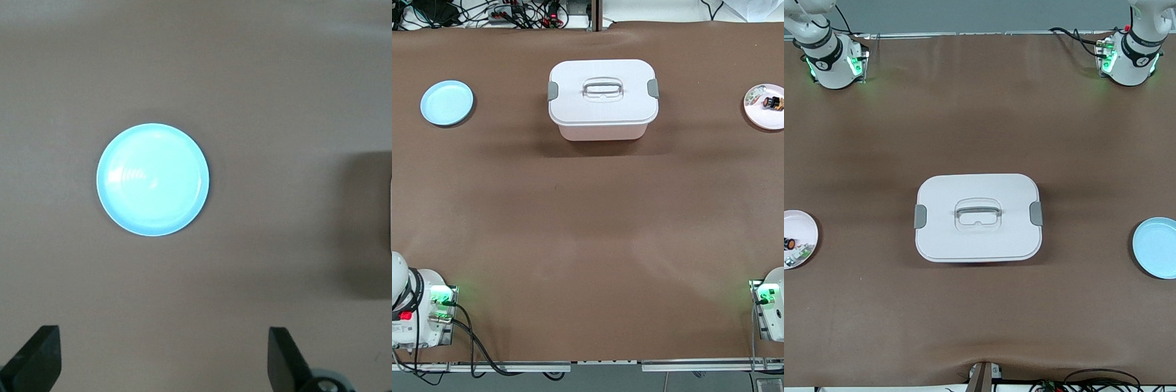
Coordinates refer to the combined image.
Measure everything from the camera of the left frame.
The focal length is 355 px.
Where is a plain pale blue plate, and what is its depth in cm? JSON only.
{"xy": [152, 180], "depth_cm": 59.7}
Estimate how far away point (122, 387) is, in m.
0.614
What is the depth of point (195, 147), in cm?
58.5
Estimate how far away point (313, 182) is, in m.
0.606
